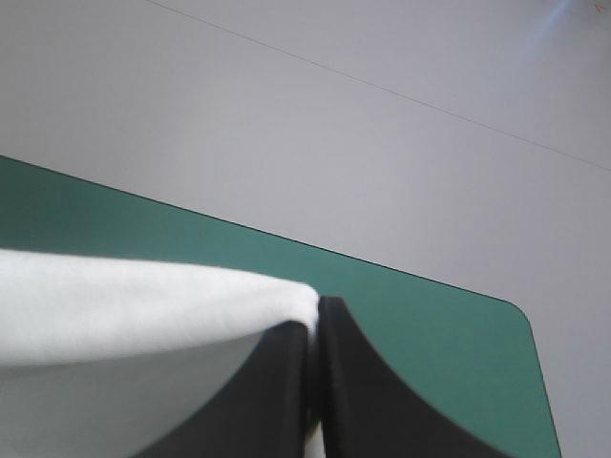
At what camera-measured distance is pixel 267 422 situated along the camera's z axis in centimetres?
6.8

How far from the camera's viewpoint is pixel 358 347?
92 mm

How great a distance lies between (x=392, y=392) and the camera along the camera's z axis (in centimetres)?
7.6

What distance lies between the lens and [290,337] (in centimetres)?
9.5

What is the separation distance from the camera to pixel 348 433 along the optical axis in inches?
2.52

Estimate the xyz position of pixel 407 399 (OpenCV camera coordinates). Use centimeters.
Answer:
(1.6, 3.0, 7.5)

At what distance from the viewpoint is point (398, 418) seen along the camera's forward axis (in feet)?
0.225

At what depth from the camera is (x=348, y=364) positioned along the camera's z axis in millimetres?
86

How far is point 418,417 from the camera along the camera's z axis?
69mm

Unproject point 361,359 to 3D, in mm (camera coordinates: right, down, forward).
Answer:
(10, 28, 87)

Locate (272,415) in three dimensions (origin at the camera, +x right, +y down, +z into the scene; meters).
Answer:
(-0.005, 0.031, 0.069)

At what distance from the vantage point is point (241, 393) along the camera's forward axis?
0.251 feet
